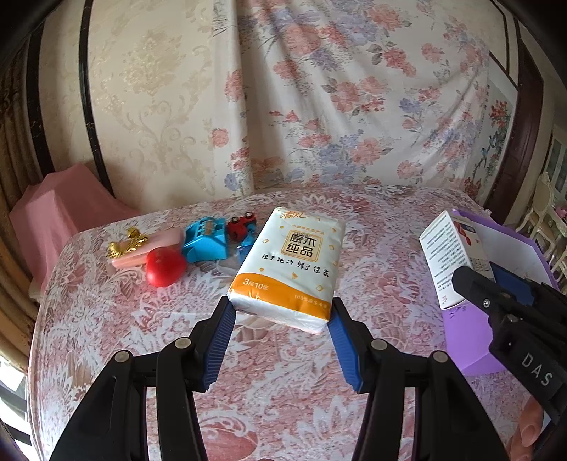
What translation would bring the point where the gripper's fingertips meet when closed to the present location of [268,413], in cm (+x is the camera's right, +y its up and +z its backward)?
(-1.2, -15.0, -5.9)

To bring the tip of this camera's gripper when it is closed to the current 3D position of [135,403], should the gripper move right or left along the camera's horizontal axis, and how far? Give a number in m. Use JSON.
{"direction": "left", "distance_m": 0.047}

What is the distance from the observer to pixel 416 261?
0.346 m

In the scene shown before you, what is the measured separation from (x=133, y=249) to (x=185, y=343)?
0.317 m

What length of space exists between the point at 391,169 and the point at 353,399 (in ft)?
2.701

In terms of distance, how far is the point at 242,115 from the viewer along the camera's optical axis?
483 millimetres

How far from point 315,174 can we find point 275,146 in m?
0.173

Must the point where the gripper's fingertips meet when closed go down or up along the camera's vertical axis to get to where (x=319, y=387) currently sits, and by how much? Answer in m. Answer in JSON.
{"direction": "down", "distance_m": 0.129}

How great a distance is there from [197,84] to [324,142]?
17.89 inches

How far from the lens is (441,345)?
0.226 meters

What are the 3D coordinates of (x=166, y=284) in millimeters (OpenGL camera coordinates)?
(-166, -57, -285)

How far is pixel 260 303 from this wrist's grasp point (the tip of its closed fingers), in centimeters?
3.3

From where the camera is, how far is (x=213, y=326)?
84mm

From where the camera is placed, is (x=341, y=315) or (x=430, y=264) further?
(x=430, y=264)

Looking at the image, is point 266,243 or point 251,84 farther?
point 251,84

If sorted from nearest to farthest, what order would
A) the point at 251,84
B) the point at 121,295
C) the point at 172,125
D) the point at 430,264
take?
the point at 430,264 → the point at 121,295 → the point at 251,84 → the point at 172,125

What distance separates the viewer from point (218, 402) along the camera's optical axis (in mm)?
195

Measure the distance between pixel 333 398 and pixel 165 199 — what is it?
0.828 metres

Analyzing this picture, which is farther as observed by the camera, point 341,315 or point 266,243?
point 266,243

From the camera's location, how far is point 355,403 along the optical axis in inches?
7.58

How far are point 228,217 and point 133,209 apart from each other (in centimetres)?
58.7

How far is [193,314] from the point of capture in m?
0.277

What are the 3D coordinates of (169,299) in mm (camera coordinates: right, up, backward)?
(-164, -81, -290)

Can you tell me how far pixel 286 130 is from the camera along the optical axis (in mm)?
600

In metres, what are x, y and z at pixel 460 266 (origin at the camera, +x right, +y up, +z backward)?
(0.123, -0.015, -0.111)

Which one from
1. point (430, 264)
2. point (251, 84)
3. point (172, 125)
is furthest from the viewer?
point (172, 125)

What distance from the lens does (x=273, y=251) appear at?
11.7 centimetres
